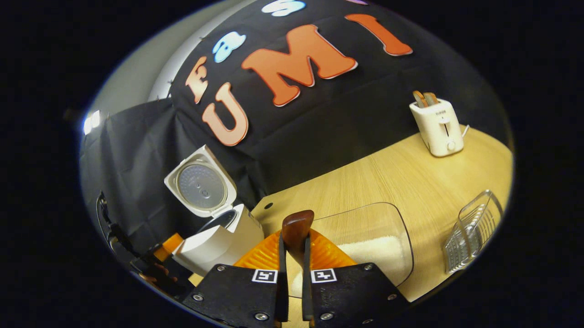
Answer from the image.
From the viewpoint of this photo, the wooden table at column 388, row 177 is 16.3 inches away.
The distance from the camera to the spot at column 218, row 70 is 21.8 inches.
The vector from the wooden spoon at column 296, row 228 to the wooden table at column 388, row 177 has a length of 17.1 inches.
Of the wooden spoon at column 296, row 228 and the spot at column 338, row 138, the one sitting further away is the spot at column 338, row 138.
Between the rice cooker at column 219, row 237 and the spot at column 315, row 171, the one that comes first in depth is the rice cooker at column 219, row 237.
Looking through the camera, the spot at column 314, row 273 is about 2.6 inches away.
